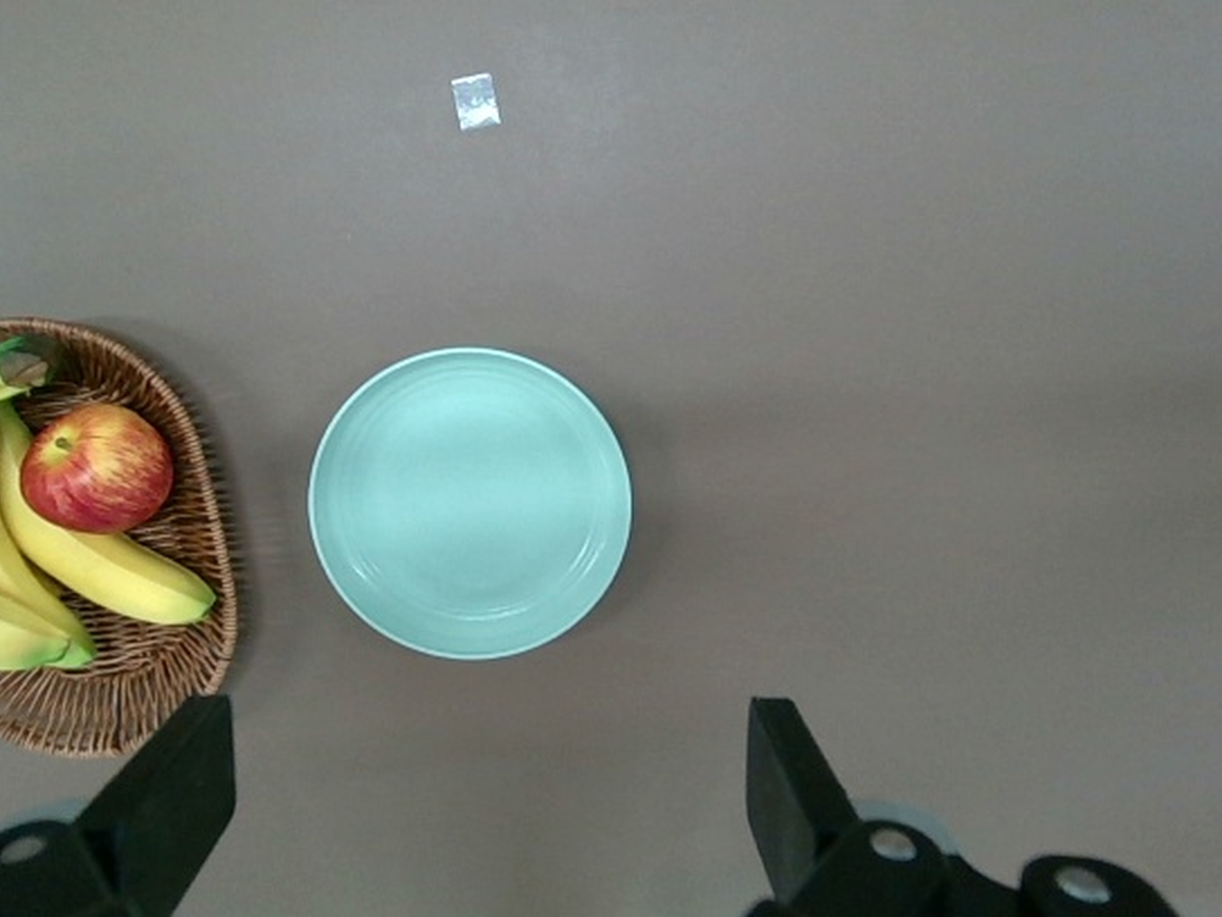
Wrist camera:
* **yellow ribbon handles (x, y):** yellow ribbon handles not found
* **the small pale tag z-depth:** 51.7 cm
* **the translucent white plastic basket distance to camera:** not in frame
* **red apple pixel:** (95,466)
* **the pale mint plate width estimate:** 19.8 cm
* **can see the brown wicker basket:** yes
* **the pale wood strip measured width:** not in frame
